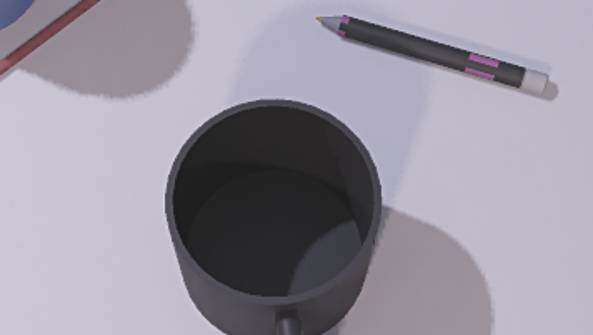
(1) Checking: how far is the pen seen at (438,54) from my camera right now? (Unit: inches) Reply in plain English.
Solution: Maybe 22.6 in.
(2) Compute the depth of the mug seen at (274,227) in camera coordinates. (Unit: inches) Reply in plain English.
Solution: That's 21.7 in.
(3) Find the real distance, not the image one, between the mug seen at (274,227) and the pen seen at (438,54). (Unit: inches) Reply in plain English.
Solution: ~4.4 in
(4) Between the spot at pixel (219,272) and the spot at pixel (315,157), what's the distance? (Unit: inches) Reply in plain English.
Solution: Just about 2.6 in.
